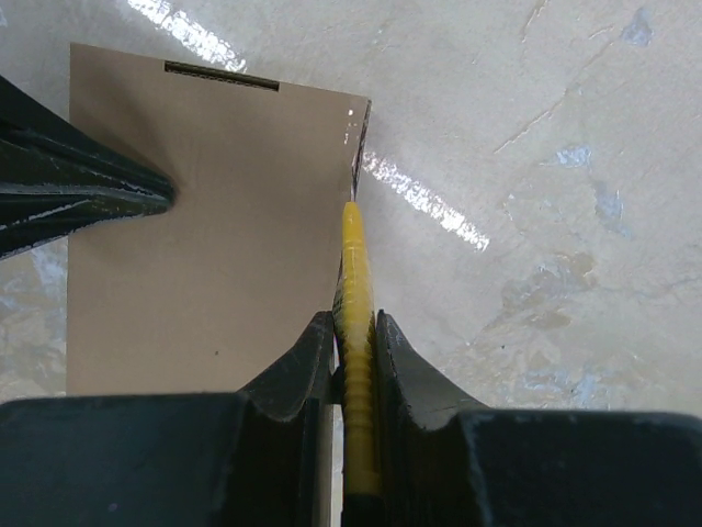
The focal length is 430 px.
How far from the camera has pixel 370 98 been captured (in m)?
0.23

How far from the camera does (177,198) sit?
201mm

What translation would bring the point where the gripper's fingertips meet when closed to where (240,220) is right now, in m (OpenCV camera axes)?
(-0.056, -0.042, 0.057)

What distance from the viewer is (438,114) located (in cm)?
23.0

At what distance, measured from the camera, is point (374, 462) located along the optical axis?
3.76 inches

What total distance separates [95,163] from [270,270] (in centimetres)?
8.7

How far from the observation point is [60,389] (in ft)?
0.84

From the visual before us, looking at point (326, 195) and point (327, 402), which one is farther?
point (326, 195)

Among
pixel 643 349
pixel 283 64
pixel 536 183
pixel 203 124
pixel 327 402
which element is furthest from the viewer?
pixel 643 349

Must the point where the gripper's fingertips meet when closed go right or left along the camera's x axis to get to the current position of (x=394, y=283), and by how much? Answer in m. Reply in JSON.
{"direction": "right", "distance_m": 0.021}

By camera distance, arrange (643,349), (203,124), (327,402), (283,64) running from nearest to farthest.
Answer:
(327,402)
(203,124)
(283,64)
(643,349)

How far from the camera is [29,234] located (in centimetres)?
16.6

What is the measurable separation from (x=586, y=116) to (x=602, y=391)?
6.74 inches

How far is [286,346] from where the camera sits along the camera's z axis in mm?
224

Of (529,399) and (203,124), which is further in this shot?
(529,399)

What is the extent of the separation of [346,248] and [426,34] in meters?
0.13

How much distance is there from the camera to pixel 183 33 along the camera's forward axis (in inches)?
8.39

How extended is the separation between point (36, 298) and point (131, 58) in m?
0.15

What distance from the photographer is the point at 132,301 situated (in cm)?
21.3

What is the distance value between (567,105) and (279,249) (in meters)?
0.17

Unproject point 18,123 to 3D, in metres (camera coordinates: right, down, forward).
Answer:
(-0.105, -0.045, 0.132)

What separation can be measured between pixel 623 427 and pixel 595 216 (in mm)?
248

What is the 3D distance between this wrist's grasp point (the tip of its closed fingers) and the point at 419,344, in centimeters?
12.1

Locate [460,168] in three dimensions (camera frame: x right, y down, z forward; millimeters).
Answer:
(55, -56, 237)

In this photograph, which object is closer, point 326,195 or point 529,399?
point 326,195

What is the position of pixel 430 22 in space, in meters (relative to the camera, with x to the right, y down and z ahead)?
(0.036, -0.126, 0.218)

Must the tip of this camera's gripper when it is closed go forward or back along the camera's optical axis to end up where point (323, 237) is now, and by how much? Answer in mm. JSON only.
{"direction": "forward", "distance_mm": 63}
